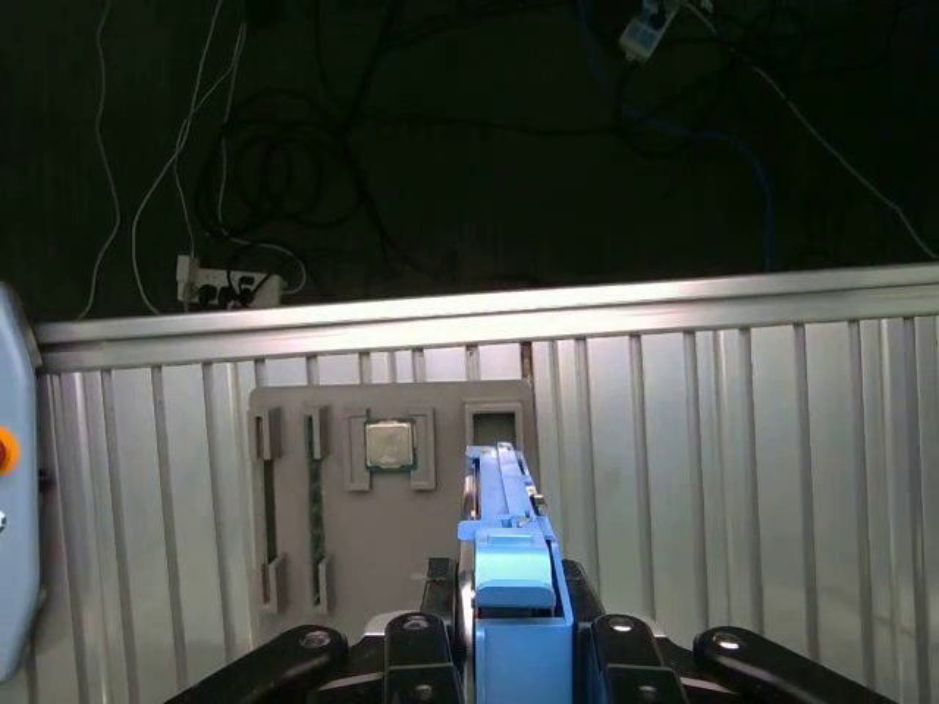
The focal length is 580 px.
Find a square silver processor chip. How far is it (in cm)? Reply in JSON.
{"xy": [389, 439], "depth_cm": 41.2}
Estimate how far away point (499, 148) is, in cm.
125.3
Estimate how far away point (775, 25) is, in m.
1.229
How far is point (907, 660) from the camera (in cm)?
42.7
